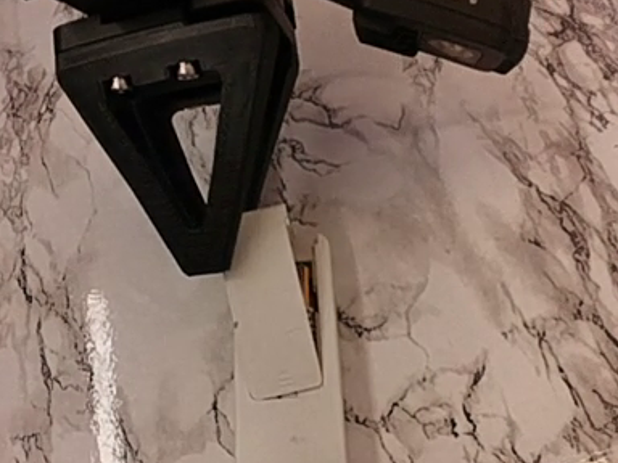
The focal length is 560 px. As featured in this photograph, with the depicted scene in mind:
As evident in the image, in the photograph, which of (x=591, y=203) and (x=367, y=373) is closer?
(x=367, y=373)

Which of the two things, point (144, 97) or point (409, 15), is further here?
point (144, 97)

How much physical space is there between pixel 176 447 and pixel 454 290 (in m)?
0.121

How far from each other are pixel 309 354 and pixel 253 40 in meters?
0.098

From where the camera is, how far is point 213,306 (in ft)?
0.704

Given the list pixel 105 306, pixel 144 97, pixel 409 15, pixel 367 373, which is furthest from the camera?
pixel 105 306

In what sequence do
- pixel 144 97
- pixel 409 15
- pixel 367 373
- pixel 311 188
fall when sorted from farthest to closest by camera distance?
pixel 311 188 > pixel 367 373 > pixel 144 97 > pixel 409 15

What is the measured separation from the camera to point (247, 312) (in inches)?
7.18

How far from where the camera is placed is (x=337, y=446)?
0.162 m

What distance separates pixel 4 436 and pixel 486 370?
19.0 cm

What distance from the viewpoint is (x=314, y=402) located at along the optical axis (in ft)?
0.558

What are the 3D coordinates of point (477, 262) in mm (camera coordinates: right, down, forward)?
(67, 12, 216)

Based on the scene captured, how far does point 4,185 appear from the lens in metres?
0.257

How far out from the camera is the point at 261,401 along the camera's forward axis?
0.562 ft

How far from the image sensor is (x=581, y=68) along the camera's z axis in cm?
27.1

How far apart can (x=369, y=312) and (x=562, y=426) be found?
85 millimetres

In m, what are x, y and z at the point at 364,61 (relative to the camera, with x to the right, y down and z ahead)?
(0.029, -0.089, 0.281)

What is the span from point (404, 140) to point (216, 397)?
0.460ft

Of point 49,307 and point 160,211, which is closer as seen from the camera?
point 160,211

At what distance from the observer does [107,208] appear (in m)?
0.244

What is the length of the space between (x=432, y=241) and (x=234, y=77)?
111 mm

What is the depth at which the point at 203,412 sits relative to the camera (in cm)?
19.2

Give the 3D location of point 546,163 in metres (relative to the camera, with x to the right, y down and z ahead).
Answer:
(0.109, -0.032, 0.239)
